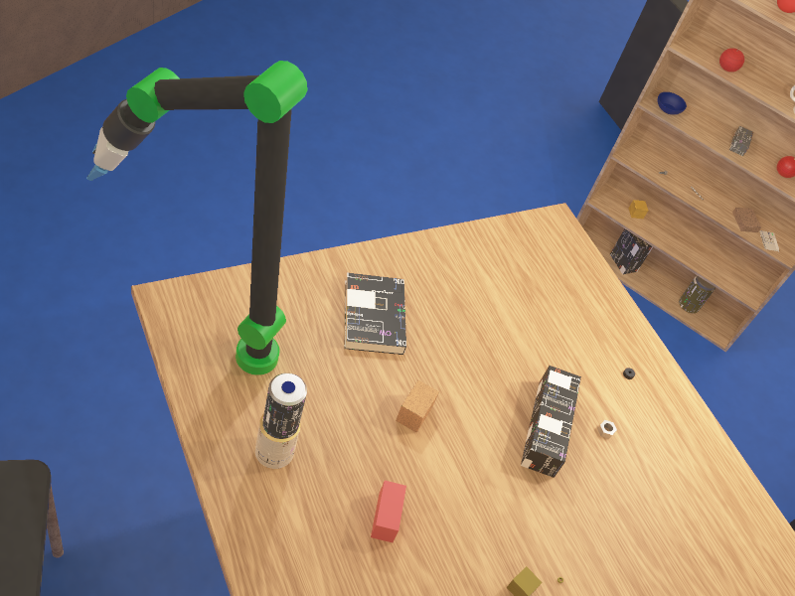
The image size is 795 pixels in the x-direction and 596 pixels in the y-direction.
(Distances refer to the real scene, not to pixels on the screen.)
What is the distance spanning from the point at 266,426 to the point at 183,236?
5.467 feet

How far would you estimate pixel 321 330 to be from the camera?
6.343 ft

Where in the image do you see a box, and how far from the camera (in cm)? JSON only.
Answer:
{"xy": [416, 406], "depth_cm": 179.2}

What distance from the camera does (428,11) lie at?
4.30 metres

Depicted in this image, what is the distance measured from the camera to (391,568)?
1634 mm

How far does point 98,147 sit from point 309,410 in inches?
25.06

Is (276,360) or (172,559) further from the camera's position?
(172,559)

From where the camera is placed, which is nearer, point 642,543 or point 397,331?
point 642,543

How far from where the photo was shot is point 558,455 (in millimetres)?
1779

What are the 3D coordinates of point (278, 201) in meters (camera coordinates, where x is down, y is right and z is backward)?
(-0.159, -0.195, -1.493)

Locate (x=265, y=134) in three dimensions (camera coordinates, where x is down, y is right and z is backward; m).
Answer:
(-0.249, -0.201, -1.384)

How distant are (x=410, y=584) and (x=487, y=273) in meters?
0.79

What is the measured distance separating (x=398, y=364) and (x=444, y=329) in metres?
0.15

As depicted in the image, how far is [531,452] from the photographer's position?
5.844 feet

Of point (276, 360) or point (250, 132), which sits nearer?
point (276, 360)

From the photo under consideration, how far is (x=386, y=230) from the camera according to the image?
3.35 meters

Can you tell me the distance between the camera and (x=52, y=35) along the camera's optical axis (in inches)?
133.44

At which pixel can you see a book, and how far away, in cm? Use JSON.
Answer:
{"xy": [375, 314], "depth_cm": 195.3}

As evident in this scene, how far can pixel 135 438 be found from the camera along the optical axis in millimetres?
2630
